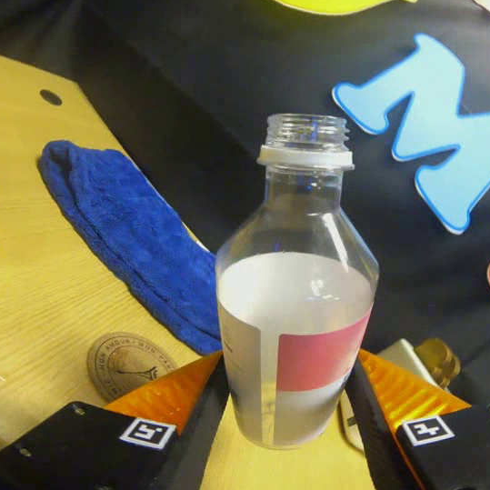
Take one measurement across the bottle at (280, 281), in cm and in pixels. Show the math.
True size ≈ 5.1 cm
Endpoints: (215, 281), (377, 281)
Size in the image = 377 - 215 = 162 px
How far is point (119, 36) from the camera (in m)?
0.390
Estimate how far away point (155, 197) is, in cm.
39.6
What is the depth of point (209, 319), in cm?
27.5
